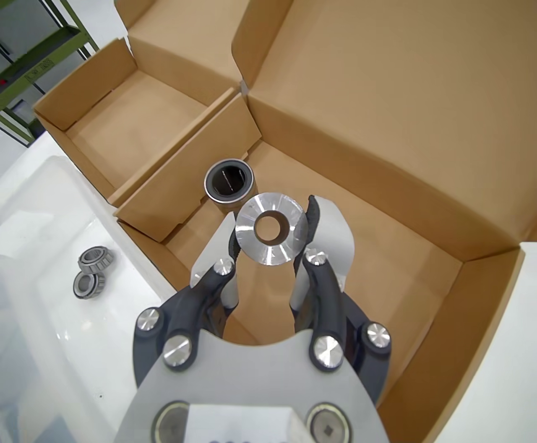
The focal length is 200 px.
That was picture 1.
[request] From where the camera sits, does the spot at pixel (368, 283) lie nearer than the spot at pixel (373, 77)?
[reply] Nope
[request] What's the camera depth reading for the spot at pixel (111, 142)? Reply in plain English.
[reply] The depth is 33.6 cm.
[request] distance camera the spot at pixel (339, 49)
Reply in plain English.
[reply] Close to 18.2 cm.
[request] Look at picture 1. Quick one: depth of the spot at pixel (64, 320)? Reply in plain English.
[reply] It's about 24.2 cm away.
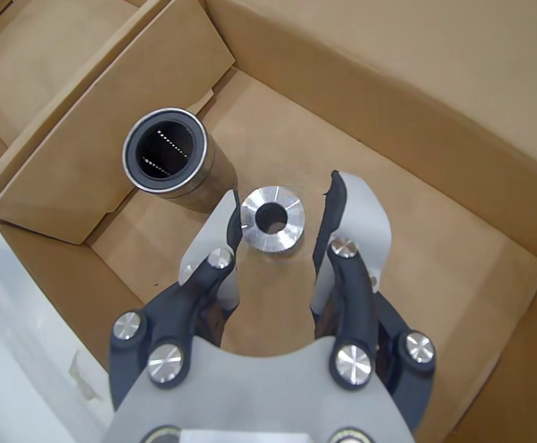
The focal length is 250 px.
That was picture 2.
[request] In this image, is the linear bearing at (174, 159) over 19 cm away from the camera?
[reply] Nope
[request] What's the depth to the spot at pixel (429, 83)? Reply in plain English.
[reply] Maybe 11.0 cm.
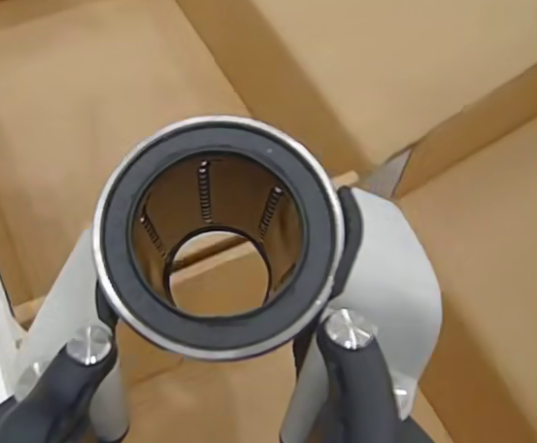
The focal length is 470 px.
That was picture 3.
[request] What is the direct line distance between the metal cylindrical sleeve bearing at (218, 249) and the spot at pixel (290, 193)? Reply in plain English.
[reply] Approximately 15.1 cm.
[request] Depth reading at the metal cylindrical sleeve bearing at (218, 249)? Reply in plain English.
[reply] Looks like 24.1 cm.
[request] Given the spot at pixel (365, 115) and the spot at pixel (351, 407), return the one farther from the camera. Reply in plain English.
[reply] The spot at pixel (365, 115) is the farther one.
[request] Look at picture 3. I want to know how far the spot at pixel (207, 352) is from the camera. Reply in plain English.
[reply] The depth is 8.5 cm.
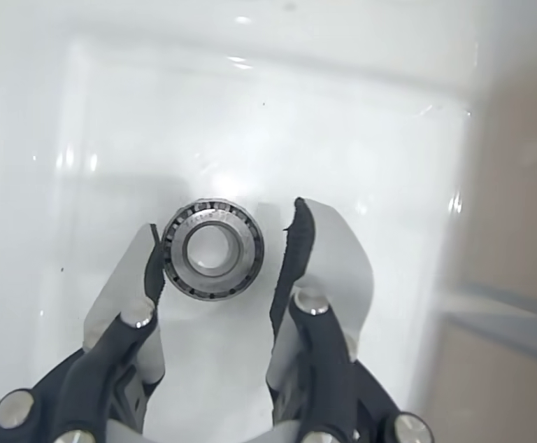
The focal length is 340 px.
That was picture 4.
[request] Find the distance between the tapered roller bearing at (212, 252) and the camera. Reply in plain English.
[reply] About 13.0 cm from the camera.
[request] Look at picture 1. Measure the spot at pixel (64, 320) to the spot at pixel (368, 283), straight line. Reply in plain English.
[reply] Roughly 37.6 cm.
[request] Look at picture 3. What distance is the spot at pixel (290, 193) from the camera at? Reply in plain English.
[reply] 9.5 cm or so.
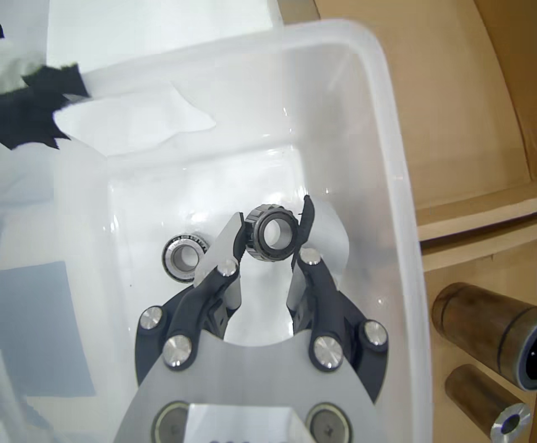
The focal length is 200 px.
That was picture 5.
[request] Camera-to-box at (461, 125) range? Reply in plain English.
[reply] That's 15.5 cm.
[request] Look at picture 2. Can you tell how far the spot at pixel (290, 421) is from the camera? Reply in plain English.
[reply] It's roughly 5.4 cm from the lens.
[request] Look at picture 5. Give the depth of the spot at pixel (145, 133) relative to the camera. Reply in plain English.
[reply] Roughly 11.5 cm.
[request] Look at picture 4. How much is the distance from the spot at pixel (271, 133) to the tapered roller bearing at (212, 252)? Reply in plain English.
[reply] 5.4 cm or so.
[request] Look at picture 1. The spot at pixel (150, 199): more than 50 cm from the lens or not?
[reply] Nope
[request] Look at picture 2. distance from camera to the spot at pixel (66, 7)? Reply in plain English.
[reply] 24.4 cm or so.
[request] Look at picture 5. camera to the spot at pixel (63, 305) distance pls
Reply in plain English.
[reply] 17.0 cm from the camera.
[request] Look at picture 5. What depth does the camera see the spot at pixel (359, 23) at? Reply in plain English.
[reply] The spot at pixel (359, 23) sits about 16.0 cm away.
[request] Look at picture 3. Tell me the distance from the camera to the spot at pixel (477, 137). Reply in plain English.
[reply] Roughly 23.6 cm.
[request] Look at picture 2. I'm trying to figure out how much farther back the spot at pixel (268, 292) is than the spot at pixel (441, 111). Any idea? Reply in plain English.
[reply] The spot at pixel (268, 292) is farther by 7.0 cm.
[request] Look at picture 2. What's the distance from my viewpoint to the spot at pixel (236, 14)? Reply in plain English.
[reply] Roughly 14.4 cm from the viewpoint.
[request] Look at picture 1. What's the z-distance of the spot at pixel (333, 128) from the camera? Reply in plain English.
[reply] About 19.4 cm from the camera.
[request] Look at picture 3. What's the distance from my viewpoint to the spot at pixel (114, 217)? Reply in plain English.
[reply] I'd say 8.9 cm.
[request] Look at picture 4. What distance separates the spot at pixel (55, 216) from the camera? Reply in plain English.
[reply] 12.1 cm, roughly.
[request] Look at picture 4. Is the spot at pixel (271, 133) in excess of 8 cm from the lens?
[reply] Yep
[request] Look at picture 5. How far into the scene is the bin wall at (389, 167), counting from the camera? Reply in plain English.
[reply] 7.1 cm.
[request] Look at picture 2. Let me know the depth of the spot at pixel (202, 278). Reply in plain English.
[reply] About 8.3 cm from the camera.
